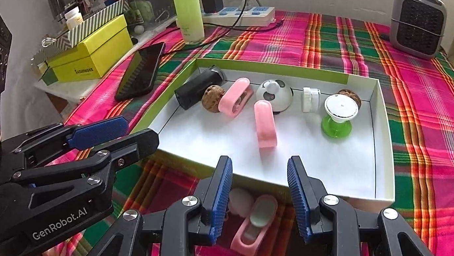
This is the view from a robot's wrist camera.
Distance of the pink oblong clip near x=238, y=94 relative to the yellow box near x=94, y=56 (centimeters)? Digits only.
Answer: 36.4
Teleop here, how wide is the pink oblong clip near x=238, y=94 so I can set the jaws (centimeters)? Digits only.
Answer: 2.5
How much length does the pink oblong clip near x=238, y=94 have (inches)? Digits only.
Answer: 1.9
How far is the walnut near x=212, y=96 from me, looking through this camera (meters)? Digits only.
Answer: 0.219
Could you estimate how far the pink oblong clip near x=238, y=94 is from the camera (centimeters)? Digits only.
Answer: 22.2
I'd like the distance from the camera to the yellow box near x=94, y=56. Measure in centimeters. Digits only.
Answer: 32.2
